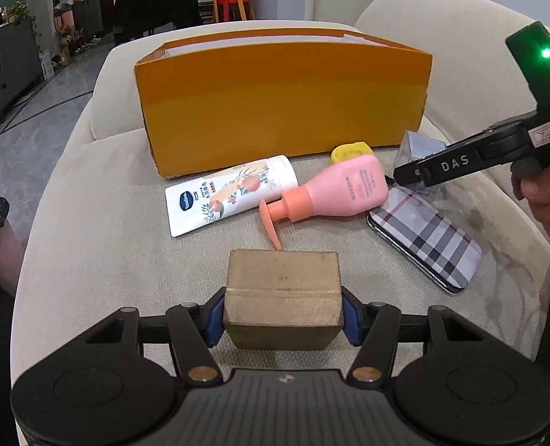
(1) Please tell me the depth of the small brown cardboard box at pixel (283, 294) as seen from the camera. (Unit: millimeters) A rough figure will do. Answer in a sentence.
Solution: From where the picture was taken, the small brown cardboard box at pixel (283, 294) is about 116 millimetres away.
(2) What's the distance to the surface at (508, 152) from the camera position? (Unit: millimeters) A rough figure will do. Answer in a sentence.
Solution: In this image, the depth of the surface at (508, 152) is roughly 116 millimetres.
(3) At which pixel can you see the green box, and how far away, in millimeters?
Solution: I can't answer that: there isn't a green box in the photo.
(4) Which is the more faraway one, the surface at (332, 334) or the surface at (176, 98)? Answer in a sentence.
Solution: Seen from the camera, of the surface at (332, 334) and the surface at (176, 98) the further one is the surface at (176, 98).
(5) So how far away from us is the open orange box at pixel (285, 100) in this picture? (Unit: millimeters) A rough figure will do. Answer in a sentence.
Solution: The open orange box at pixel (285, 100) lies at roughly 226 millimetres from the camera.
